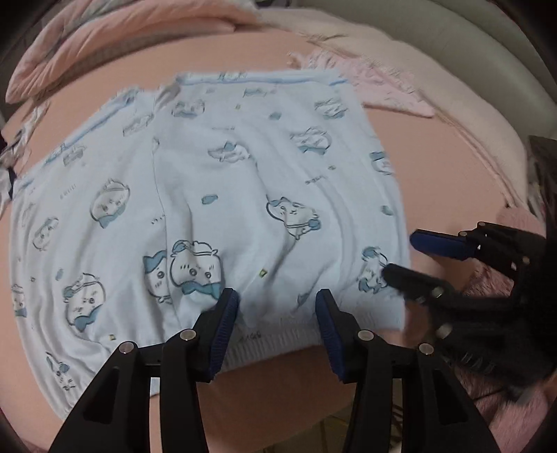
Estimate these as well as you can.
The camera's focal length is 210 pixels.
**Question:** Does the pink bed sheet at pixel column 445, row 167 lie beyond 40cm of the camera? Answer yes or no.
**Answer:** no

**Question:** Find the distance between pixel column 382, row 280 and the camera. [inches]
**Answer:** 5.4

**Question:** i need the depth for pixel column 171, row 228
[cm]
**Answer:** 12.7

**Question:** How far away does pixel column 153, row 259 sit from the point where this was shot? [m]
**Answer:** 0.119

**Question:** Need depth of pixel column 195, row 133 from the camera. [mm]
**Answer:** 164

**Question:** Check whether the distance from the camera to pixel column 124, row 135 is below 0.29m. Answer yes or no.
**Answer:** yes

